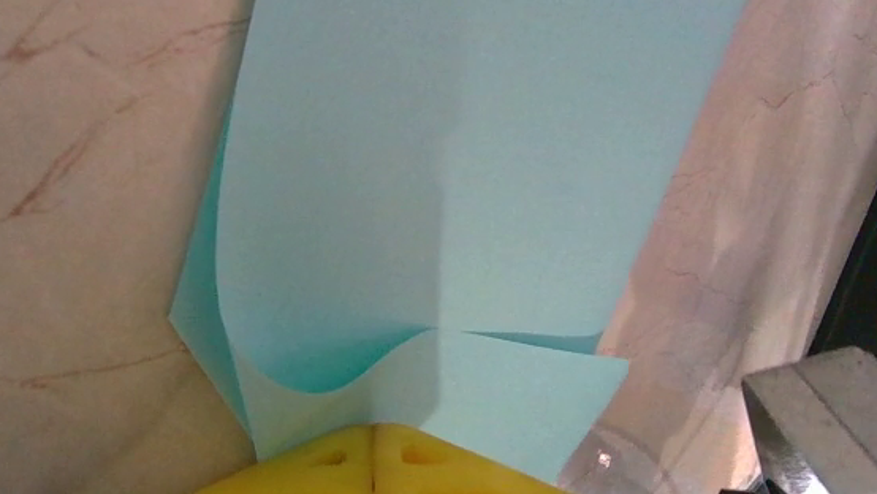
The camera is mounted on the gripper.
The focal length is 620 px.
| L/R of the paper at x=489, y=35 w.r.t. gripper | right |
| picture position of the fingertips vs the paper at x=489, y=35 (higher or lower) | lower |
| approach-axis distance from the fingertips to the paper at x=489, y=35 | 17 mm |
